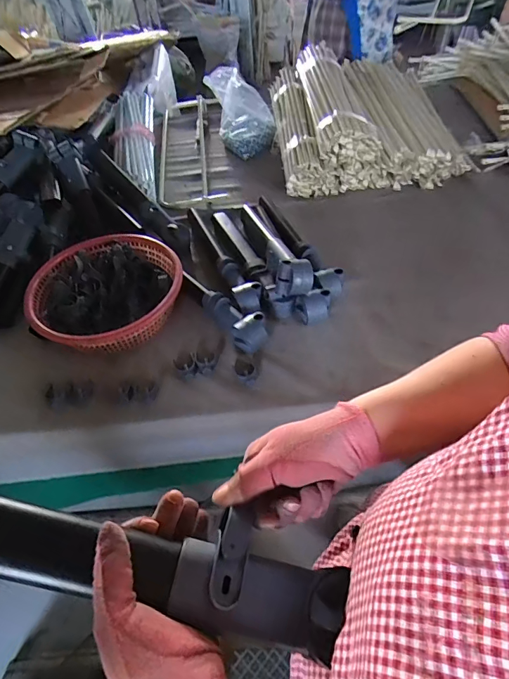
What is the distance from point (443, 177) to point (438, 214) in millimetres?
137

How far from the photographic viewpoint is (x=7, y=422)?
716mm

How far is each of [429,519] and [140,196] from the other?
1.012m

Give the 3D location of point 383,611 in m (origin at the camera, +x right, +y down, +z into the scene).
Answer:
(0.065, 0.136, 0.203)

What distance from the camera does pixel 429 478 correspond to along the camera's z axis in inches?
9.23

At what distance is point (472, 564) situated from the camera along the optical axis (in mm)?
181

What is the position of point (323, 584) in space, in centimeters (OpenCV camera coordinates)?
(5.2, 18.5, 30.5)

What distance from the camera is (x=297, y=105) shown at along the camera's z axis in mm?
1276

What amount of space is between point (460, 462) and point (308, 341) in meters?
0.585

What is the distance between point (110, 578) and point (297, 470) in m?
0.149

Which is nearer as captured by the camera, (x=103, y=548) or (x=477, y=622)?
(x=477, y=622)

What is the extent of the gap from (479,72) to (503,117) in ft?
1.579

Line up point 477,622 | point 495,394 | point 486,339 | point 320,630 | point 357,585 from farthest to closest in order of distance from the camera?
1. point 486,339
2. point 495,394
3. point 320,630
4. point 357,585
5. point 477,622

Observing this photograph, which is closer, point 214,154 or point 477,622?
point 477,622

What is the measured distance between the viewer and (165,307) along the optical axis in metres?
0.775

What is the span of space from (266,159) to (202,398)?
0.857 metres

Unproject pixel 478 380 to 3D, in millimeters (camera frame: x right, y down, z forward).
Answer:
(191, 35, 346)

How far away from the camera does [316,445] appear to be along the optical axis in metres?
0.320

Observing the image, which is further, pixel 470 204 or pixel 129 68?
pixel 129 68

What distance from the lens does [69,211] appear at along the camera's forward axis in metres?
0.983

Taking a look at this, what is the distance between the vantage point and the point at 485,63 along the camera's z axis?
148.4 centimetres

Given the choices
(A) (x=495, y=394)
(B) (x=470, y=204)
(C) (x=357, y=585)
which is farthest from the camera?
(B) (x=470, y=204)

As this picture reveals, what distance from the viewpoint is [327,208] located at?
1.094 metres
